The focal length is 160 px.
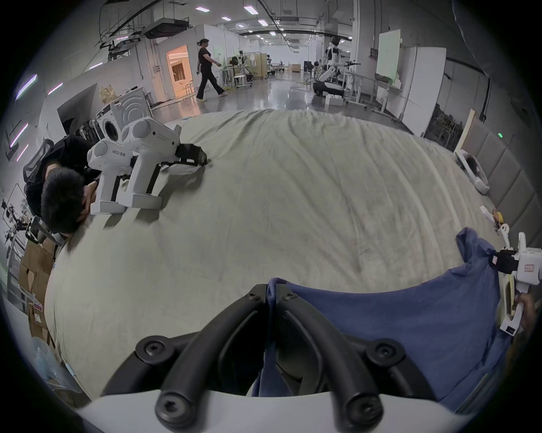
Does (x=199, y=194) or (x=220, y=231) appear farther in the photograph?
(x=199, y=194)

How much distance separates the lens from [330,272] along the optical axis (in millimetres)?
201

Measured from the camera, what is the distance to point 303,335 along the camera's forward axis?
0.06 meters

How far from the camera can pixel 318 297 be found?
0.14 meters

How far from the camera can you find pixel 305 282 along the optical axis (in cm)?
19.6

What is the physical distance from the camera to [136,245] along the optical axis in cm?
23.4

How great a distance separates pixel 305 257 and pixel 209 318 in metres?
0.15

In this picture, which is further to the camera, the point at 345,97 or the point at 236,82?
the point at 236,82

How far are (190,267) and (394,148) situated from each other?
2.245 ft

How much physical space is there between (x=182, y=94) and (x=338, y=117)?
680.4 centimetres

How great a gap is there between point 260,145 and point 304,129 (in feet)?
0.61

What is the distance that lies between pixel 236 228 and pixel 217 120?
1.885ft

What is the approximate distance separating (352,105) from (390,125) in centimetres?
101.0

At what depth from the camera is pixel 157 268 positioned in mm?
209

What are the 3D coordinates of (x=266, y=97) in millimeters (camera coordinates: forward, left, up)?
(2945, 89, 2707)

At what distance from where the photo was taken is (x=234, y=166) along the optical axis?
13.87 inches

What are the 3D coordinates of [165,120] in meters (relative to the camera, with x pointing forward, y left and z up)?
(2.686, 2.384, 2.197)

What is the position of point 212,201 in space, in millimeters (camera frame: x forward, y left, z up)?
(288, 110, 29)

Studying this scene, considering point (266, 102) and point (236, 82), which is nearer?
point (266, 102)

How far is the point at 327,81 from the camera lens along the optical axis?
2576mm

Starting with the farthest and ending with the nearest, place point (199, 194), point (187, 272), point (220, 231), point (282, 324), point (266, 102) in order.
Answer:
point (266, 102)
point (199, 194)
point (220, 231)
point (187, 272)
point (282, 324)

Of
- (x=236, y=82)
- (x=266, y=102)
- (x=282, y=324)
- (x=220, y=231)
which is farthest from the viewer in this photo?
(x=236, y=82)

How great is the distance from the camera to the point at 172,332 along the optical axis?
15.3 cm
